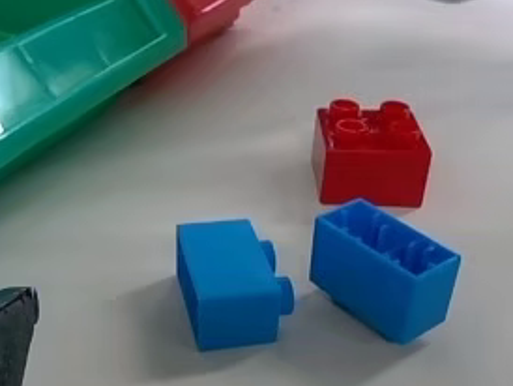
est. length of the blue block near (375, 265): 37 millimetres.
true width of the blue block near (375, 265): 25 millimetres.
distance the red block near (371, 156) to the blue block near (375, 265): 61 millimetres.
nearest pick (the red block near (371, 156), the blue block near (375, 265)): The blue block.
